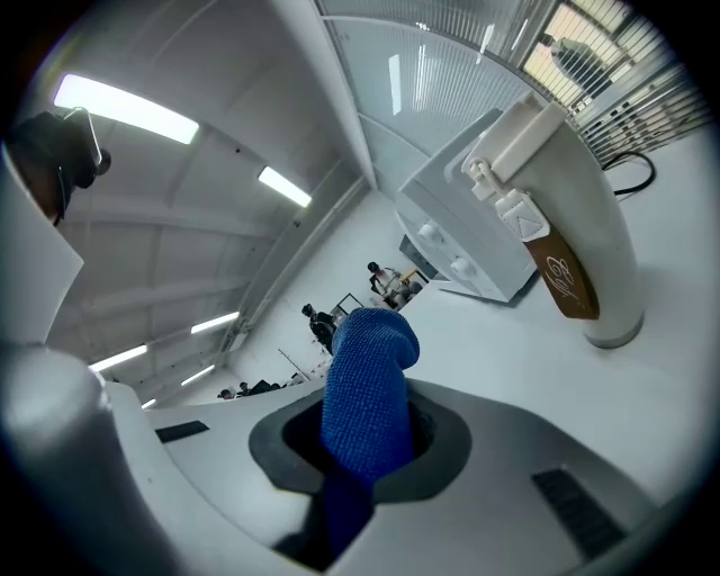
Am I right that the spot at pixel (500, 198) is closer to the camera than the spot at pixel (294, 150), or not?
yep

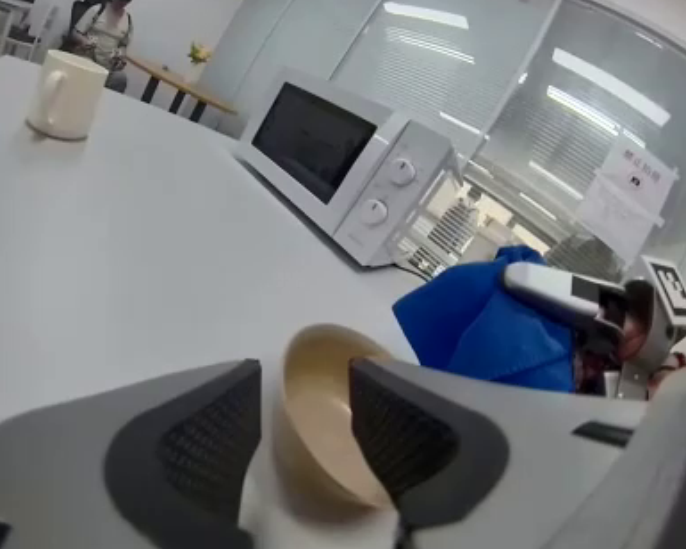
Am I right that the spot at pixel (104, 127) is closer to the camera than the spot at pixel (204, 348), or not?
nope

